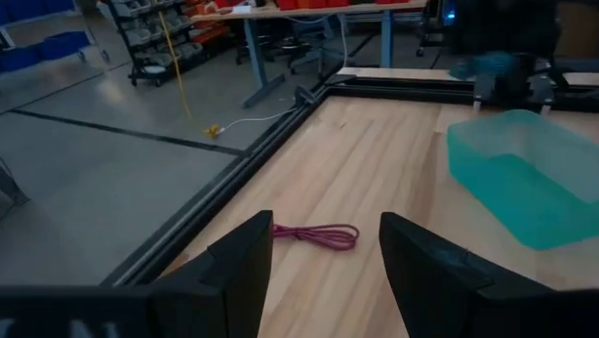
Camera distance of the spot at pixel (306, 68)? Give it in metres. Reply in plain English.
Looks like 3.65 m.
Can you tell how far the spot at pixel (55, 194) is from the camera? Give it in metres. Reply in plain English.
About 2.23 m.
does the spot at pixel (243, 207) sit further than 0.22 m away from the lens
yep
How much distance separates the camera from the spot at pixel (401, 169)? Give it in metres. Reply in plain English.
Close to 0.48 m.
